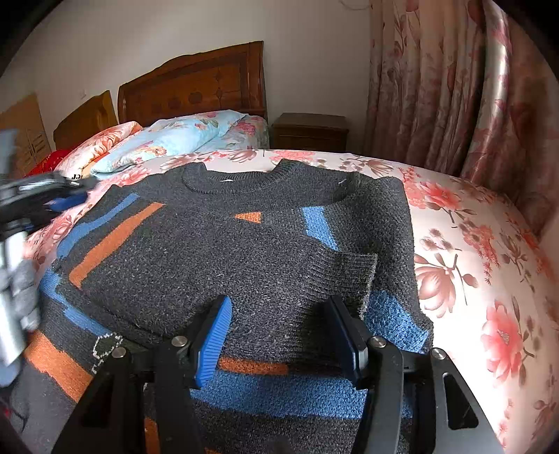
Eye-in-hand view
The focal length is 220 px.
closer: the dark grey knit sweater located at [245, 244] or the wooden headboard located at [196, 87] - the dark grey knit sweater
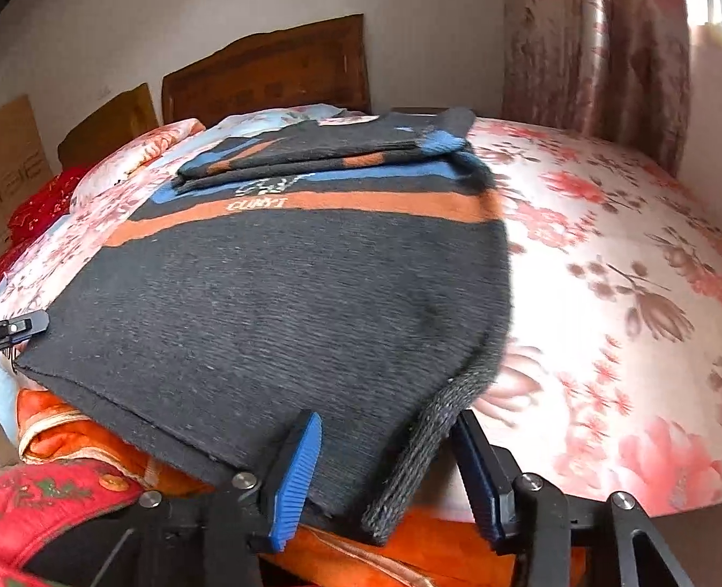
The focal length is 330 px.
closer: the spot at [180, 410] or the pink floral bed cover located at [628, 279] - the spot at [180, 410]
